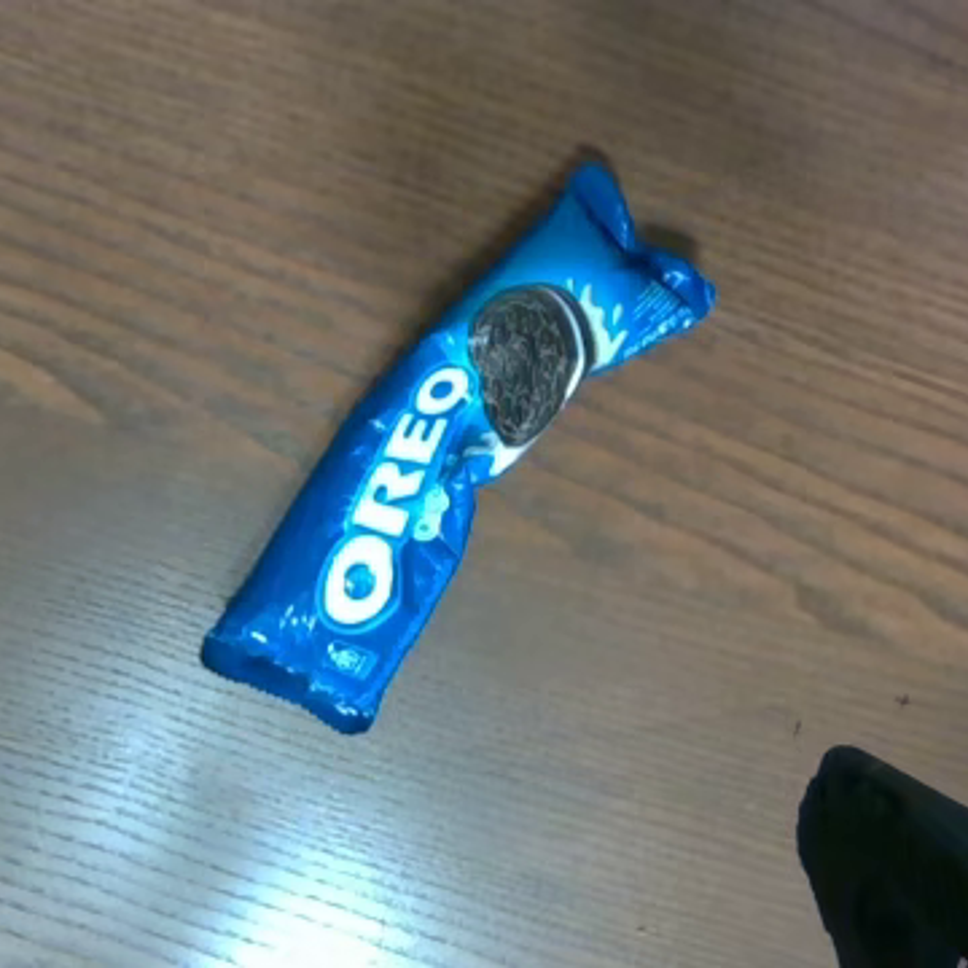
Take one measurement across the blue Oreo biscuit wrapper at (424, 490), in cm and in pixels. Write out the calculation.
Physical size ≈ 18.6 cm
Edges: (264, 687), (636, 231)
Apparent size = sqrt((636 - 264)^2 + (687 - 231)^2) = 588 px
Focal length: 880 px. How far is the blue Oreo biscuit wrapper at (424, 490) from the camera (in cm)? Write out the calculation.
Distance from the camera = focal length * physical size / apparent size = 880 * 18.6 / 588 = 27.8 cm
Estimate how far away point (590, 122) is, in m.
0.29
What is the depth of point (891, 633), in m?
0.30
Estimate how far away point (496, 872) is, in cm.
30.4
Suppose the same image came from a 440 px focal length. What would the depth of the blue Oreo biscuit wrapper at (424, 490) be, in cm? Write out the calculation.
Distance from the camera = focal length * physical size / apparent size = 440 * 18.6 / 588 = 13.9 cm
